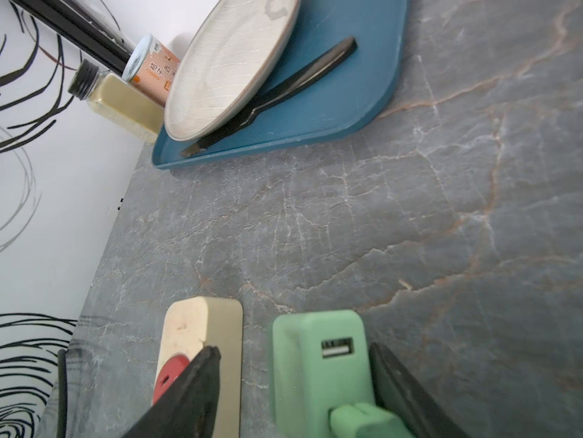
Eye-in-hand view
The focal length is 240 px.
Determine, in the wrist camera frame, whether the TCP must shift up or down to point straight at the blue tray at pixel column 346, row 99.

Up.

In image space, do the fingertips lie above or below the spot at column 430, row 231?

In the frame, the fingertips are below the spot at column 430, row 231.

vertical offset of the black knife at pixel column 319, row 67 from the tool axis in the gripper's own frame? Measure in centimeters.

It's 10.0 centimetres up.

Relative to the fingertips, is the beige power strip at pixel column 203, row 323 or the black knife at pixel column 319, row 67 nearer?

The beige power strip — that one's closer.

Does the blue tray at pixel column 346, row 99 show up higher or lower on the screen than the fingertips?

In the photo, the blue tray at pixel column 346, row 99 appears higher than the fingertips.

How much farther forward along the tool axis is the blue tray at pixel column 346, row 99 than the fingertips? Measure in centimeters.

About 11.6 centimetres along the axis.

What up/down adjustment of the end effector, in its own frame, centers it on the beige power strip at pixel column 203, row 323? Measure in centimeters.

Move 2.3 centimetres down.

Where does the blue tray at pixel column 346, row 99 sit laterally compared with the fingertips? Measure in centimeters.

Approximately 3.3 centimetres to the right.

